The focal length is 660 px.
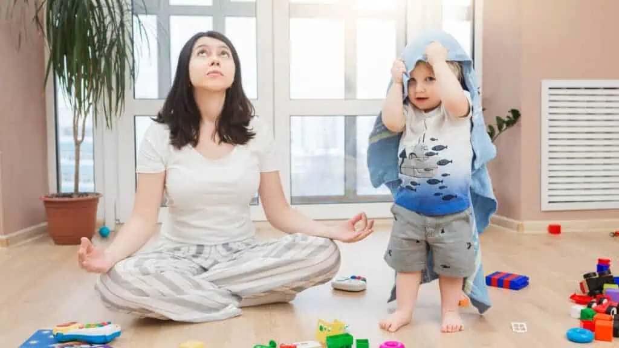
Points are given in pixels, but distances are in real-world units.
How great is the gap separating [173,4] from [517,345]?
2.91 meters

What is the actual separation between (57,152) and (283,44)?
4.85ft

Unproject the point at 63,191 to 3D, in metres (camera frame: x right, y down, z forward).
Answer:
(-1.46, 0.10, 3.93)

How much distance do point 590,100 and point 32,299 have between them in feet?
9.73

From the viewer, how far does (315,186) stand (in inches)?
160

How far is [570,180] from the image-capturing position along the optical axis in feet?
12.0

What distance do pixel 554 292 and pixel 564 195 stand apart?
1557 mm

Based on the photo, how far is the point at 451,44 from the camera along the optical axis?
70.5 inches

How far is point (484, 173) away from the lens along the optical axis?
6.23 feet

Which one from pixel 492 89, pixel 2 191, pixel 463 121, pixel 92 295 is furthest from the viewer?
pixel 492 89

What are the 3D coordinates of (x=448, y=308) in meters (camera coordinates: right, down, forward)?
(0.39, 0.37, 1.84)

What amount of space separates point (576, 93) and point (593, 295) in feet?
5.96

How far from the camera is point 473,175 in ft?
6.19

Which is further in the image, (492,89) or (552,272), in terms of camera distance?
(492,89)

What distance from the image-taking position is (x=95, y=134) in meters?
3.86

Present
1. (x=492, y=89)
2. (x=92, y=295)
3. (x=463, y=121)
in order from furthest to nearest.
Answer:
(x=492, y=89) → (x=92, y=295) → (x=463, y=121)

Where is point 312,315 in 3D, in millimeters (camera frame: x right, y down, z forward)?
(10, 422, 1974)

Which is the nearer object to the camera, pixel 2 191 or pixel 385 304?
pixel 385 304

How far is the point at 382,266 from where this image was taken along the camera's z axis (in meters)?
2.73

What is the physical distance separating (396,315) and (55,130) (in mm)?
2740

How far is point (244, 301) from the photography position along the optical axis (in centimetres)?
204

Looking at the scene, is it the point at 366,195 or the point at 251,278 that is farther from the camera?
the point at 366,195

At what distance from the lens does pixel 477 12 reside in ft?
13.4
